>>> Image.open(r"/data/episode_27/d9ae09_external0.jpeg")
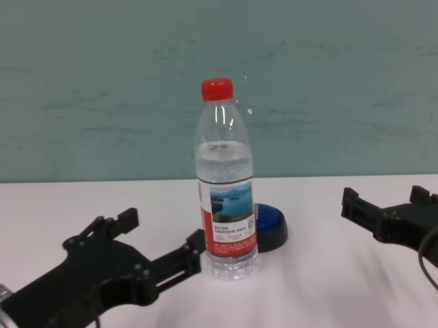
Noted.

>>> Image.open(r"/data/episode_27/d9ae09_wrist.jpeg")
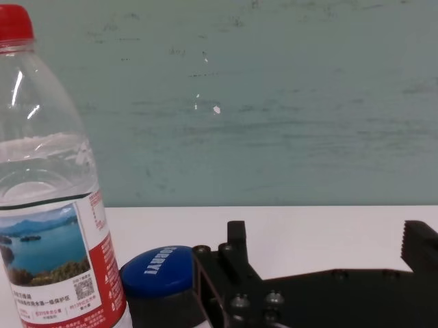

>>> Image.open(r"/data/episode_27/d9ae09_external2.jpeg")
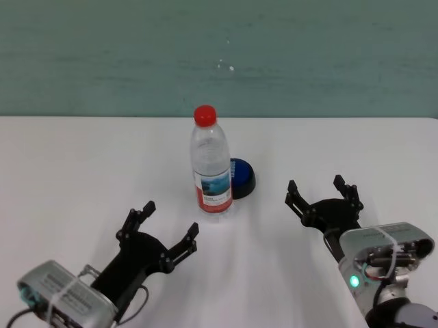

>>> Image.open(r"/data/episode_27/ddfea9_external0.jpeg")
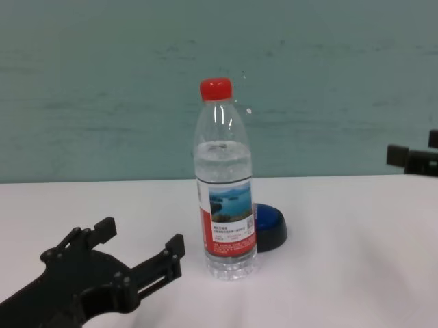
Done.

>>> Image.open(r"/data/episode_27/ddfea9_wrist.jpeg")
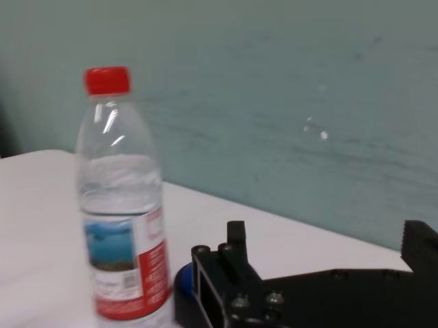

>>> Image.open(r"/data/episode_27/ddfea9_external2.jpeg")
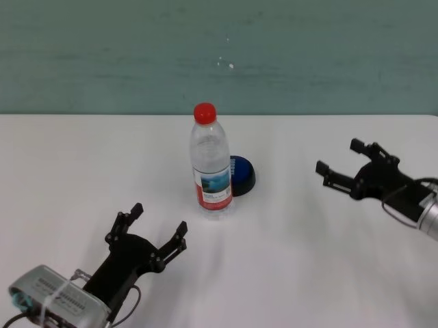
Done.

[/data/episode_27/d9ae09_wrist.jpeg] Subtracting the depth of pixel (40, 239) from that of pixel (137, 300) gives 3 inches.
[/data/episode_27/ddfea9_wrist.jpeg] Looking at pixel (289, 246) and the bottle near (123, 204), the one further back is pixel (289, 246).
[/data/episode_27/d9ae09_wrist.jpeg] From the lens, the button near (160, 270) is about 12 inches away.
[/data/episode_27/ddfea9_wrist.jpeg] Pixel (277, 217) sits 23 inches from the camera.
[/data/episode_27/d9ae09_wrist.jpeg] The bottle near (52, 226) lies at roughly 9 inches from the camera.
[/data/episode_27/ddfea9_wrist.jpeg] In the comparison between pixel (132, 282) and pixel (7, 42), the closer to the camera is pixel (132, 282).
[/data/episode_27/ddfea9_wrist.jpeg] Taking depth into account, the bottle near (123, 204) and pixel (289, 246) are 11 inches apart.
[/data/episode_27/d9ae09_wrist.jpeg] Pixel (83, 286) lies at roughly 9 inches from the camera.
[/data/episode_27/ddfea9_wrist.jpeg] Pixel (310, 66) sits 19 inches from the camera.
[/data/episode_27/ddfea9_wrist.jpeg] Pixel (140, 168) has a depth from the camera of 12 inches.
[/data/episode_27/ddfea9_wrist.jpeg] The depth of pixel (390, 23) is 17 inches.
